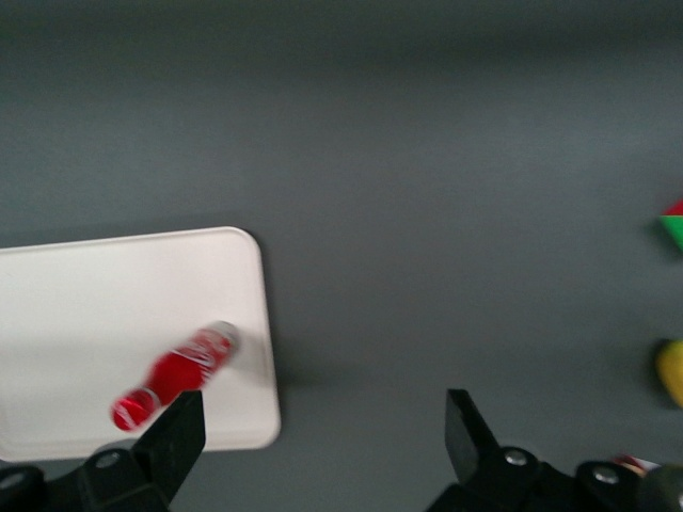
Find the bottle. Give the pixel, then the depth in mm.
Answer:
[176,373], 369 mm

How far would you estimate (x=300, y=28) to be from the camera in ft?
1.489

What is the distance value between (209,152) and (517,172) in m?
0.348

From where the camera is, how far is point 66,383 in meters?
0.504

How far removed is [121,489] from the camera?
8.7cm

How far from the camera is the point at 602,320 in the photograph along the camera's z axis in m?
0.464

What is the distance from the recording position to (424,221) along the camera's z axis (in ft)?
1.525

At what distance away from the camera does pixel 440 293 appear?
471 millimetres

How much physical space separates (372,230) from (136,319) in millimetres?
303

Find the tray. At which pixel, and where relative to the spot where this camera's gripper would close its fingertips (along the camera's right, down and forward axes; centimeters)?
[85, 299], offset (-30.5, -0.2, 33.8)

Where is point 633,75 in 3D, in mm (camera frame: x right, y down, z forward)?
(310, -196, 440)

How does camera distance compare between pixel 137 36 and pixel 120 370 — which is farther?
pixel 120 370

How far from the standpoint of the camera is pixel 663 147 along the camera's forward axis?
445 millimetres

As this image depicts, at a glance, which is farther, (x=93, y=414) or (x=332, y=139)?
(x=93, y=414)

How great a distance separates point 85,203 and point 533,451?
1.986 ft

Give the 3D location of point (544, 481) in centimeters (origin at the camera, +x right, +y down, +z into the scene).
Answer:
(4.4, 5.0, 9.1)

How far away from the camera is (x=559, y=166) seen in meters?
0.452

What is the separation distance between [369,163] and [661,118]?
0.320 m

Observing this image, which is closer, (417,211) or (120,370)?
(417,211)
